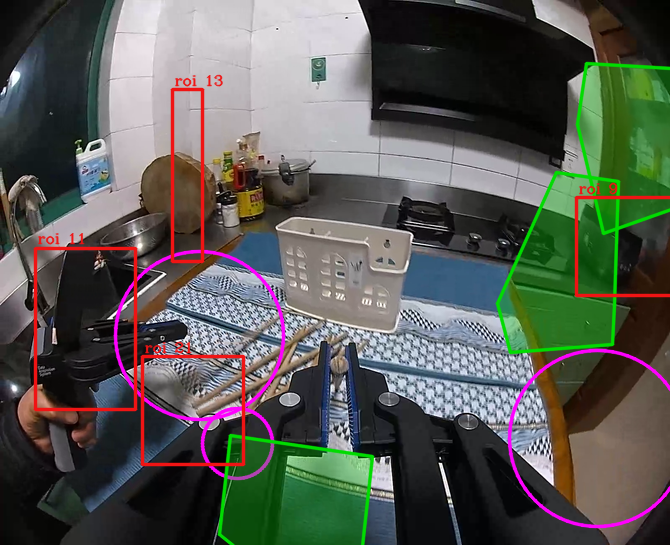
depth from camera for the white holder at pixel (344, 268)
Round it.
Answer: Roughly 35 cm.
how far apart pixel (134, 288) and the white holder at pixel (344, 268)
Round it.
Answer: Roughly 57 cm.
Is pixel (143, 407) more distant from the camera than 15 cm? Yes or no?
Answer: Yes.
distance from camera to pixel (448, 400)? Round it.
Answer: Roughly 28 cm.
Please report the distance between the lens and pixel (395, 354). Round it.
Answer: Roughly 34 cm.
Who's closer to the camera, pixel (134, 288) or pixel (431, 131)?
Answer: Pixel (134, 288).
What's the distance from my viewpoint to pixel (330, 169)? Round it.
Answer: Roughly 113 cm.
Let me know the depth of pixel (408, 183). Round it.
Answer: Roughly 105 cm.
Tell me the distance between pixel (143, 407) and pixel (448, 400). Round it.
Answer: Roughly 41 cm.
